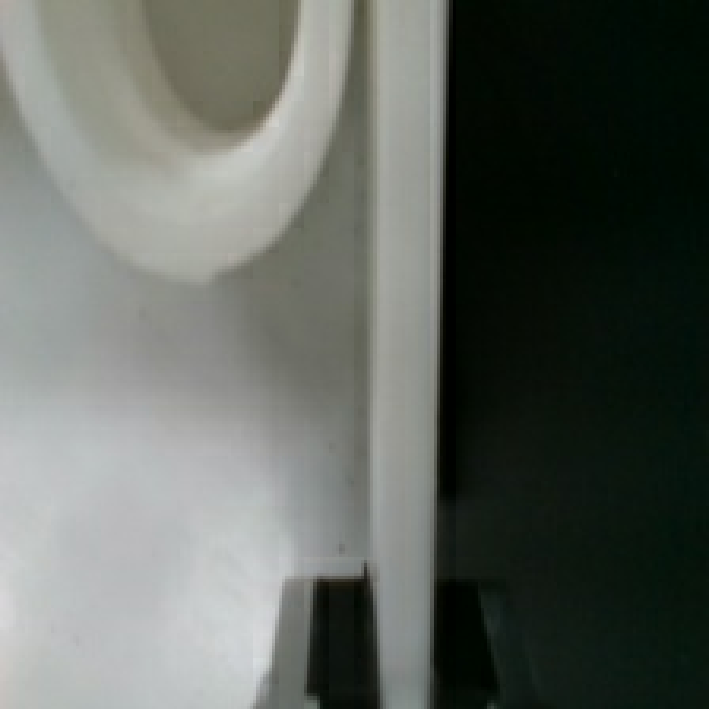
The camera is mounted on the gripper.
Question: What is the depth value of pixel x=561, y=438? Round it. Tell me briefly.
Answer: That's 0.11 metres.

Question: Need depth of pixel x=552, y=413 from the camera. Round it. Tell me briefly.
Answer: 0.11 metres or so.

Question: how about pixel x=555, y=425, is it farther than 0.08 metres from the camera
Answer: yes

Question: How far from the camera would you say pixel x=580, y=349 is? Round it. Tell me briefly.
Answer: 0.11 metres.

